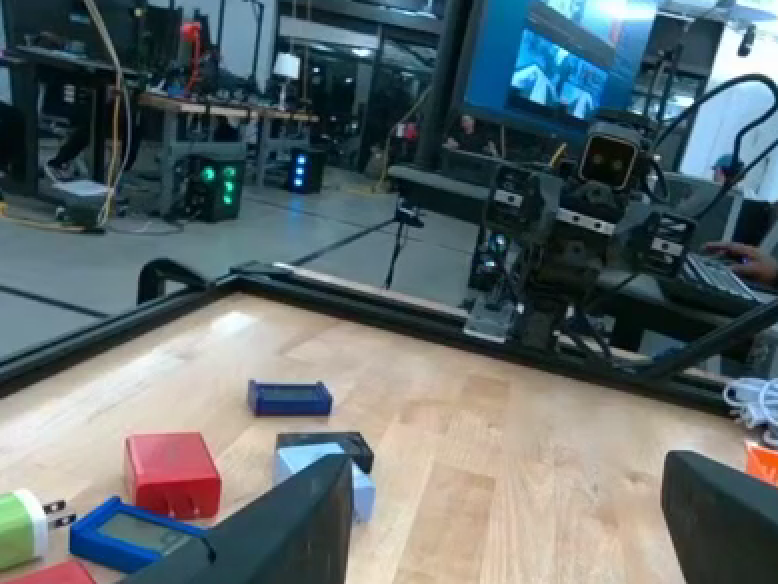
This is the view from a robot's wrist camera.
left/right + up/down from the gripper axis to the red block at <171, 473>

left by 7 inches, down by 5 inches

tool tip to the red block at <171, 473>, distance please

12 inches

